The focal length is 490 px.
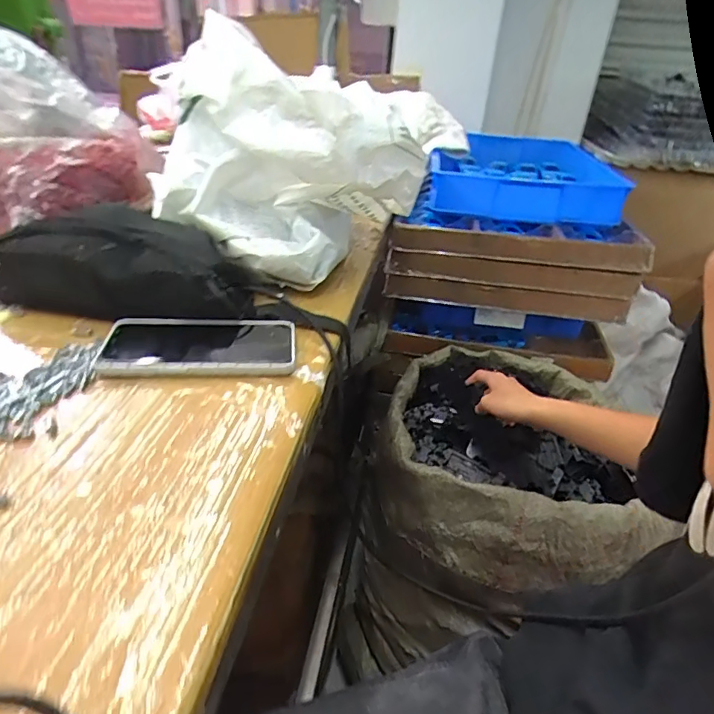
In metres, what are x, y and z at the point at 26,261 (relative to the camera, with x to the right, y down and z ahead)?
(-0.323, -0.093, 0.481)

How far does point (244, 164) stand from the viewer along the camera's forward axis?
0.56m

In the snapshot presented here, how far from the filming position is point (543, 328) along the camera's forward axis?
102.2 cm

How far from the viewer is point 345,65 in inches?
57.33

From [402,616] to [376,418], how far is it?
0.43 m

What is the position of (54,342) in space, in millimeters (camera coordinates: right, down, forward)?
(-281, -13, 456)

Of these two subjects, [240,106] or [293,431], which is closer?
[293,431]

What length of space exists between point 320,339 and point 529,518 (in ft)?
1.21

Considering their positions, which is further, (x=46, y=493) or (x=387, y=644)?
(x=387, y=644)

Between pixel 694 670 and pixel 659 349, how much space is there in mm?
1649

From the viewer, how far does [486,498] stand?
634 mm

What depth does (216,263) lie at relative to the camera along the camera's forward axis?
1.609 feet

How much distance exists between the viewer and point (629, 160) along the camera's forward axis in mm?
1543

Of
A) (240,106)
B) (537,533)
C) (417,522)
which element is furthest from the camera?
(417,522)

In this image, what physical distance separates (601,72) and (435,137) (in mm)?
813

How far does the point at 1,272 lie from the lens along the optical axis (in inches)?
20.02

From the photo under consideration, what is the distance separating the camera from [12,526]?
0.28 metres

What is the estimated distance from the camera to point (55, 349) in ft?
1.46

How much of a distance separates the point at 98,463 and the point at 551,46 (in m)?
1.69

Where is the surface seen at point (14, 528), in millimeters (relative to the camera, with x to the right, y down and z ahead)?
(-198, 99, 284)

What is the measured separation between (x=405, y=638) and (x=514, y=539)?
29.0 centimetres

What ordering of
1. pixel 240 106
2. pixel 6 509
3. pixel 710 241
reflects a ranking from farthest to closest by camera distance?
pixel 710 241
pixel 240 106
pixel 6 509
